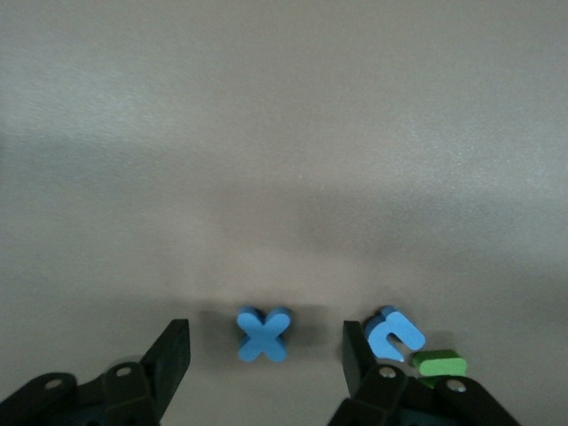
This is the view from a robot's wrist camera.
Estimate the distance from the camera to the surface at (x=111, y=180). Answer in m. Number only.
0.153

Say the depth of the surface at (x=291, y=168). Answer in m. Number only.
0.158

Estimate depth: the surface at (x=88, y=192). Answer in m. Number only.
0.153

